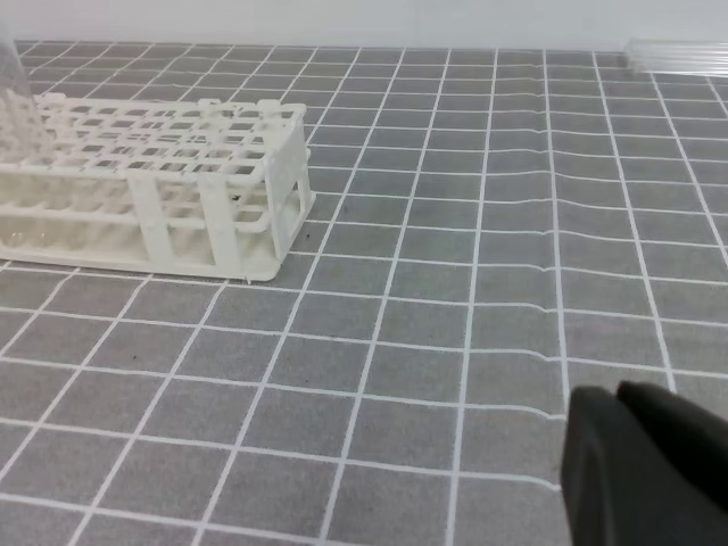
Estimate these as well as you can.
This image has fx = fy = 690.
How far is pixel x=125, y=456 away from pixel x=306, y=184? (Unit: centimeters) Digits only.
20.8
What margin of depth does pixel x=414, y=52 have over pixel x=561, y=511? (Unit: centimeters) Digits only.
43.3
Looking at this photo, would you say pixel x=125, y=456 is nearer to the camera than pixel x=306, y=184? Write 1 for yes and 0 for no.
1
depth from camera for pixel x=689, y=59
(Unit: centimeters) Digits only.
62.4
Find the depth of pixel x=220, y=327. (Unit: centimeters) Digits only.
35.8
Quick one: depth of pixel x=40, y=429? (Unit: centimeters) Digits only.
30.8
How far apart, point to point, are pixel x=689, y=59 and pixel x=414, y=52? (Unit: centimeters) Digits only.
25.1
